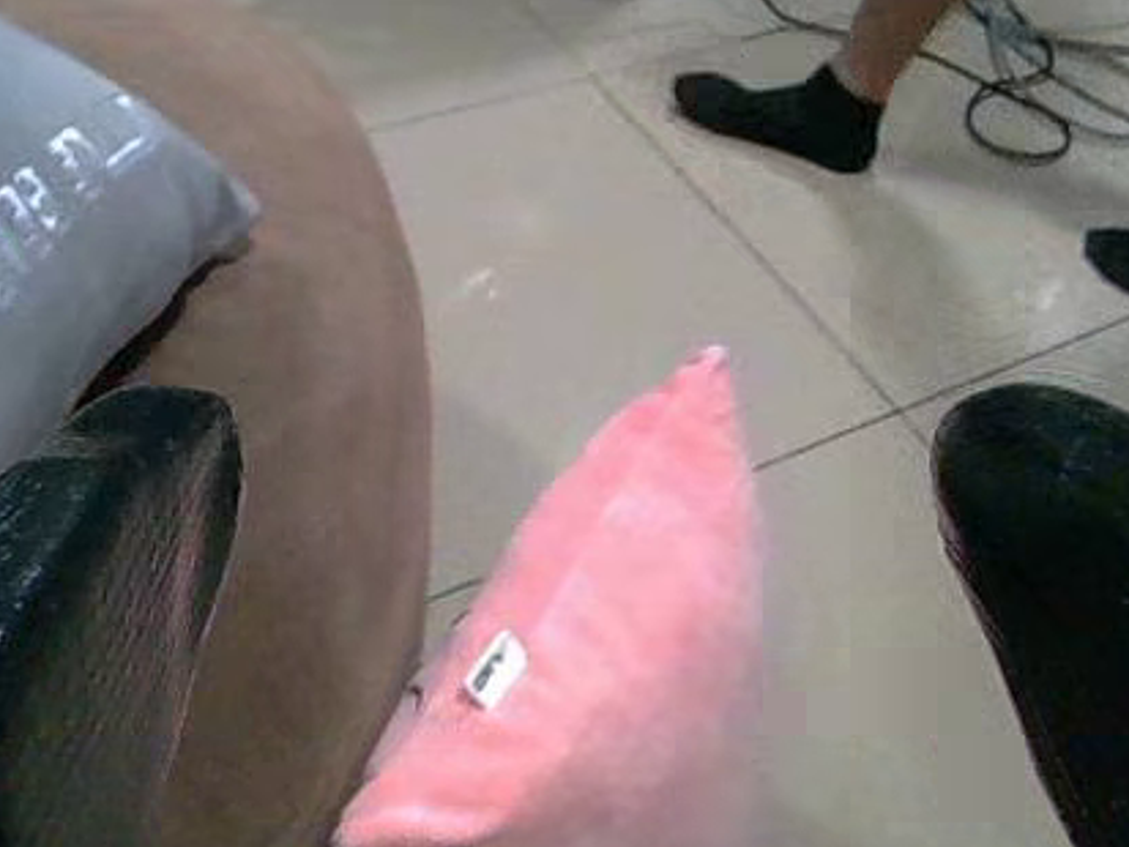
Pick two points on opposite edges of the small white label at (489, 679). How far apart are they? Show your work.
Real size ≈ 2.9 cm
Edges: (473, 701), (519, 643)
Size in pixels = √((519 − 473)² + (701 − 643)²) = 74 px
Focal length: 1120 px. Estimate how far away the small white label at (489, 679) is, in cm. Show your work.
Depth = focal length × real size / size in pixels = 1120 × 2.9 / 74 = 43.9 cm
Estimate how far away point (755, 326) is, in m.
1.06
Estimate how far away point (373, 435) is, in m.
0.48
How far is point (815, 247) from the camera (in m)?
1.14
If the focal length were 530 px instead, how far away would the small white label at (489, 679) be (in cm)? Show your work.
Depth = focal length × real size / size in pixels = 530 × 2.9 / 74 = 20.8 cm
